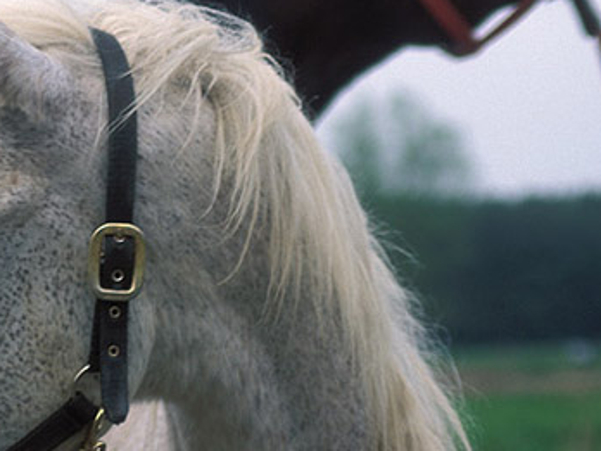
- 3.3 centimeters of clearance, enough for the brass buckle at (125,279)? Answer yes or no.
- no
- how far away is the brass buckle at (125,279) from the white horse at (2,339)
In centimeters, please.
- approximately 11.4 centimeters
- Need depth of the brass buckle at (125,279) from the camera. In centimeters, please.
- approximately 134.3 centimeters
